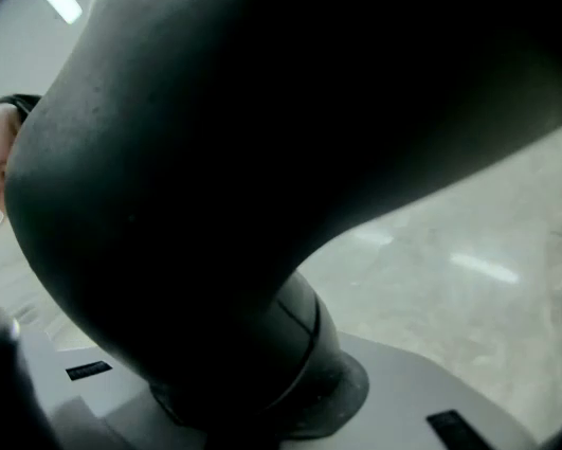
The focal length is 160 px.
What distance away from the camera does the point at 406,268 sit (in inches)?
13.73

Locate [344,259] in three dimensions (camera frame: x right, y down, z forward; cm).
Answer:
(22.6, 12.0, 54.5)

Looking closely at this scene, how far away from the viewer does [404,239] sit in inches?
15.29

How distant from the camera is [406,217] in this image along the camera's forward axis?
41.1 centimetres

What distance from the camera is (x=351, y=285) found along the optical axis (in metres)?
0.465

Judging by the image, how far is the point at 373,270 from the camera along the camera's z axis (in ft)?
1.411

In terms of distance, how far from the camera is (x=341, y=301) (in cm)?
46.4

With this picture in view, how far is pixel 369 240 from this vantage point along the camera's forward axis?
1.609 feet

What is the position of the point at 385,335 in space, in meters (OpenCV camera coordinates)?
(0.261, 0.256, 0.303)

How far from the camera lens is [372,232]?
500 millimetres

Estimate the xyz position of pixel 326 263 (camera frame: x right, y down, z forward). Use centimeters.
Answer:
(18.0, 14.7, 61.1)

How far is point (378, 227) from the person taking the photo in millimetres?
487
